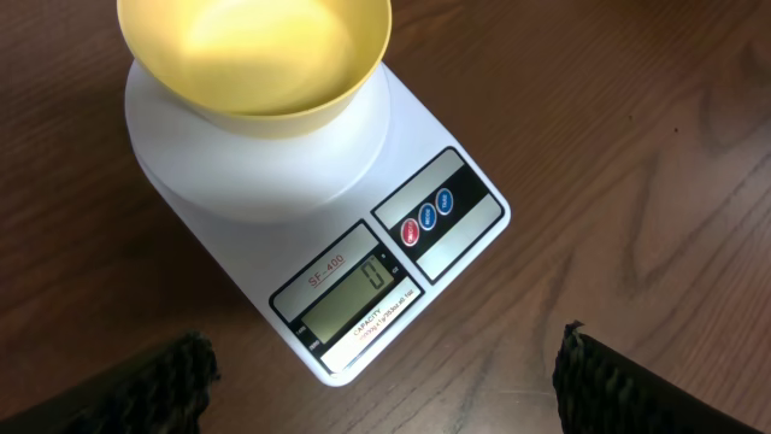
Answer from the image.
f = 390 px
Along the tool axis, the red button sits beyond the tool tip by 129 millimeters.
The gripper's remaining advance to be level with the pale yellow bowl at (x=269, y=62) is 158 millimeters.
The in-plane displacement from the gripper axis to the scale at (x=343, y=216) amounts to 25 millimeters left and 23 millimeters down.
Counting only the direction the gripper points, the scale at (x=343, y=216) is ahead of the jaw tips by 125 millimeters.
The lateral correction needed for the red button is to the right.
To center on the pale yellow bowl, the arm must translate left.
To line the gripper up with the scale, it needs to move 25 millimeters left.
